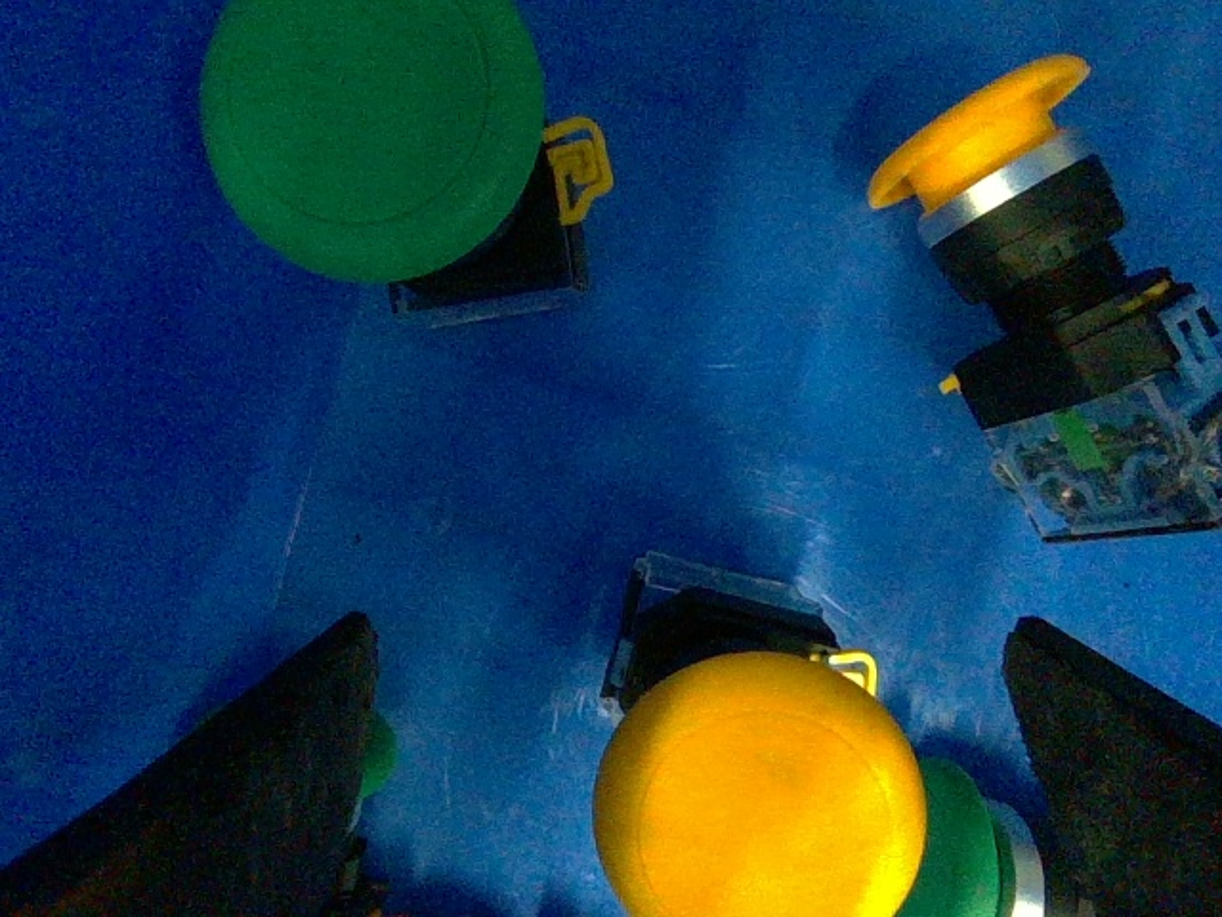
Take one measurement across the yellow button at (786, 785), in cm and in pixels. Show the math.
Physical size ~ 3.6 cm
Edges: (596, 785), (921, 785)
Apparent size = 921 - 596 = 325 px
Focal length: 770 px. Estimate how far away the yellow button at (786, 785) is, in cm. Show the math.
Distance from the camera = focal length * physical size / apparent size = 770 * 3.6 / 325 = 8.5 cm
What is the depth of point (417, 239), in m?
0.087
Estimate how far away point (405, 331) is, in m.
0.154
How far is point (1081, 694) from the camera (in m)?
0.083
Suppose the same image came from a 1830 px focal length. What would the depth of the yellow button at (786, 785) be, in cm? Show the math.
Distance from the camera = focal length * physical size / apparent size = 1830 * 3.6 / 325 = 20.3 cm
